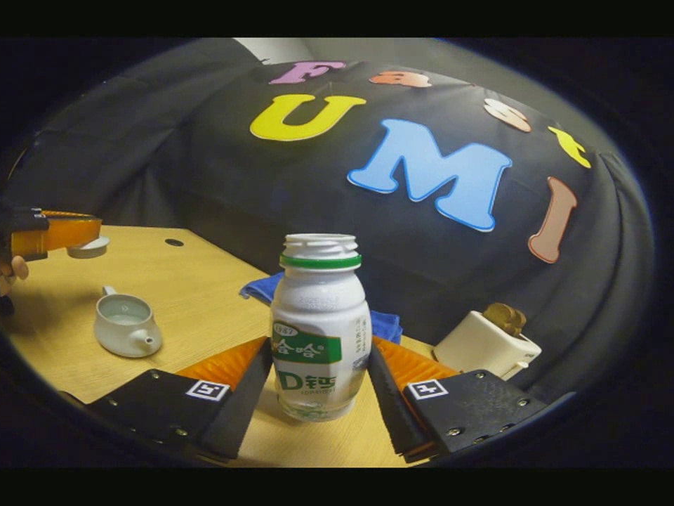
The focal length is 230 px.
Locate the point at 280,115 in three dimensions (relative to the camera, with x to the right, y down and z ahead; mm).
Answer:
(-149, -467, 555)

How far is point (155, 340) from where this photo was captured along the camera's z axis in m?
0.156

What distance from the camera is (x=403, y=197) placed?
0.498m

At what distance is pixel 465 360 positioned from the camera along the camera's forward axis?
340 mm

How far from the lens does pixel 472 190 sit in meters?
0.456

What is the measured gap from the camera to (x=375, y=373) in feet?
0.368

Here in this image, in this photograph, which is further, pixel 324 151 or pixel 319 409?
pixel 324 151

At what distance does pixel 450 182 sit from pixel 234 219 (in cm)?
58.1

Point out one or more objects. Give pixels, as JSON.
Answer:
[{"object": "open teapot", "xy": [124, 330]}, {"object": "teapot lid", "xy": [87, 247]}, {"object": "water bottle", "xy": [320, 327]}]

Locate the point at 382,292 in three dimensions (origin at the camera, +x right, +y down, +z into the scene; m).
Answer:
(0.110, 0.103, 0.528)

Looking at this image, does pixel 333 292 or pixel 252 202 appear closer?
pixel 333 292

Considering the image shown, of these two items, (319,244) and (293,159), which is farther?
(293,159)

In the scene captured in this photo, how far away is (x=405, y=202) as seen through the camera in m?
0.498

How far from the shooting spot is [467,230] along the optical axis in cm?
46.4

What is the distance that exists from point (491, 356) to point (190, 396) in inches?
15.85

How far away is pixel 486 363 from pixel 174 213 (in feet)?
3.211

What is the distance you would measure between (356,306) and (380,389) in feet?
0.175

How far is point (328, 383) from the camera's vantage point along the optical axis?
0.365 feet
